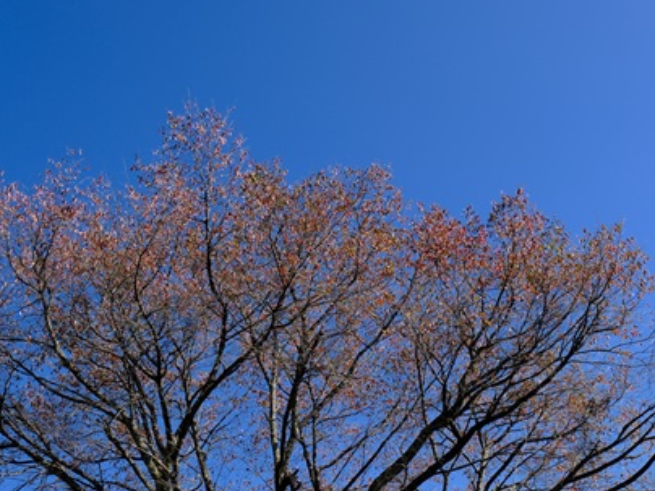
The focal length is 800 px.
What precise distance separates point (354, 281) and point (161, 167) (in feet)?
9.86

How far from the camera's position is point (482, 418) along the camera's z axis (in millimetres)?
10649

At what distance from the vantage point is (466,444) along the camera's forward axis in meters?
11.2

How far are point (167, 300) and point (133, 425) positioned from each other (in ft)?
5.71

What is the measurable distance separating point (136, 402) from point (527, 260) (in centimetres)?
560

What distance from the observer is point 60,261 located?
1072cm

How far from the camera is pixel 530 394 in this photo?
1031 cm

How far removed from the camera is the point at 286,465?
10.4m

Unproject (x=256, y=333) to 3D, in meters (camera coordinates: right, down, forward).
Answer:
(-0.96, 1.19, 10.77)

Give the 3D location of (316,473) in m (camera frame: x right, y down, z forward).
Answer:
(-0.15, 3.16, 10.89)

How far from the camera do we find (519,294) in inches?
422

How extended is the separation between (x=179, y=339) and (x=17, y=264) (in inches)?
93.2

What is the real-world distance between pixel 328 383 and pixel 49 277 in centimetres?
407

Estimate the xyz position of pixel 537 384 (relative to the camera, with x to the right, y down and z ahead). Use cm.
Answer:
(278, 186, 1054)

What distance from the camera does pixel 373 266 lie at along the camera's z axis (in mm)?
11020

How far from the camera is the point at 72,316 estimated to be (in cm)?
1073

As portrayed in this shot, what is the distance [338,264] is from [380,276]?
0.63 m

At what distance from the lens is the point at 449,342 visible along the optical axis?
10.9m
